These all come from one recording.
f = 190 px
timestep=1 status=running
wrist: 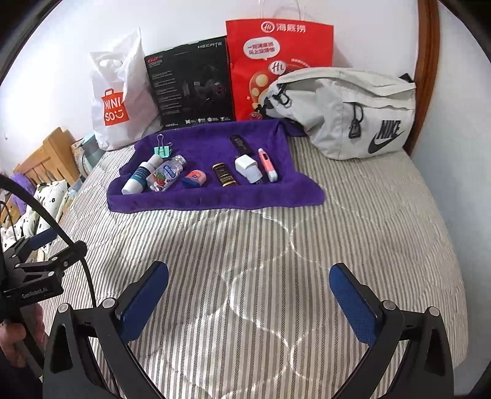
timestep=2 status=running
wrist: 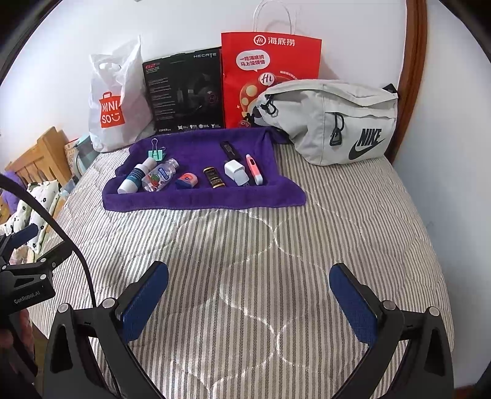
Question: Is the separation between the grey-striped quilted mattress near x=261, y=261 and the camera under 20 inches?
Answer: yes

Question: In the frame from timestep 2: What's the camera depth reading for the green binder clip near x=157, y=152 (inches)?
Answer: approximately 15.4 inches

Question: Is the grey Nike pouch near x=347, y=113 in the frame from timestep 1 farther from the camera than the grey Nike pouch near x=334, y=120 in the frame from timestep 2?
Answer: no

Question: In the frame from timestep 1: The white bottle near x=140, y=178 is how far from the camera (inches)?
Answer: approximately 12.0 inches

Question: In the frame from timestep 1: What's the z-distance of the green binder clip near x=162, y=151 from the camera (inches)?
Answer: approximately 14.8 inches

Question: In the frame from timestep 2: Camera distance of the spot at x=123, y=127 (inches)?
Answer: approximately 15.7 inches

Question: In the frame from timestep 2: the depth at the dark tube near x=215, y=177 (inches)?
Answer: approximately 13.4 inches

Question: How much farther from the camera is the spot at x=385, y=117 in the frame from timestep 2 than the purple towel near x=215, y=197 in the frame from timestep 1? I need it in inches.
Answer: 2.5 inches

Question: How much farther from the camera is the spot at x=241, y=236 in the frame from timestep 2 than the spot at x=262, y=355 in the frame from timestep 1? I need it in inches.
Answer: 4.6 inches

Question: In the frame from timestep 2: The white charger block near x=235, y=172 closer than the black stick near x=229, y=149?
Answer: yes

